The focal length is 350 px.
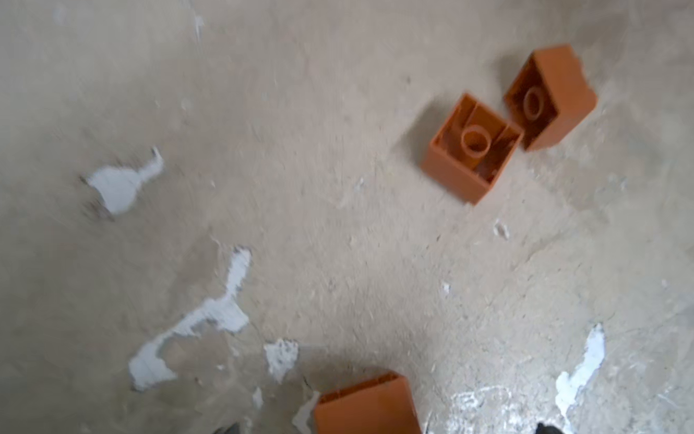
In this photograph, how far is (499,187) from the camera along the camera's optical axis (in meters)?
0.167

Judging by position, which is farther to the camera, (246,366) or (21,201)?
(21,201)

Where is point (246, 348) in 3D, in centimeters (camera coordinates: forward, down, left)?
(14.3, 5.0, 3.9)

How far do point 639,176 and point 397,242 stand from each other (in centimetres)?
13.5

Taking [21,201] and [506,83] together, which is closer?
[21,201]

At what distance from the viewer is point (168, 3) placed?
19.6 centimetres

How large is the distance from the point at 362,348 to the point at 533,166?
0.119 meters

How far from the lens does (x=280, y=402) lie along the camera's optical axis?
0.137 meters

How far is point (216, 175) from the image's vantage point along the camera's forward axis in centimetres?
16.7

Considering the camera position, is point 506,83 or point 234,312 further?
point 506,83

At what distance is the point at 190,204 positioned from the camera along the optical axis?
163 millimetres

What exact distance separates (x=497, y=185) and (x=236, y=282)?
12.7 centimetres

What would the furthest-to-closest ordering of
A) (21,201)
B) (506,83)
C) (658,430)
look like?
1. (506,83)
2. (21,201)
3. (658,430)

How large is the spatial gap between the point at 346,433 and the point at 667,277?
168 millimetres

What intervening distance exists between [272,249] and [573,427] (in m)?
0.147

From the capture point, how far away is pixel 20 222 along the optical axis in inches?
6.30

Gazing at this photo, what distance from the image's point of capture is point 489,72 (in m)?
0.188

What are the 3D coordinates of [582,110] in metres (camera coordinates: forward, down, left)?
(0.146, -0.043, -0.104)

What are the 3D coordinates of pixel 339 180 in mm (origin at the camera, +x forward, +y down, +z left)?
(167, -15, 2)

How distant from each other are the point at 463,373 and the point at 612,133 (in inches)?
5.74

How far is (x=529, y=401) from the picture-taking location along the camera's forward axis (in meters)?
0.135

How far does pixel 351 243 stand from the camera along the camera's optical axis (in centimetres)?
15.7

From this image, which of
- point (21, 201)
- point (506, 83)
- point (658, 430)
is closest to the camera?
point (658, 430)
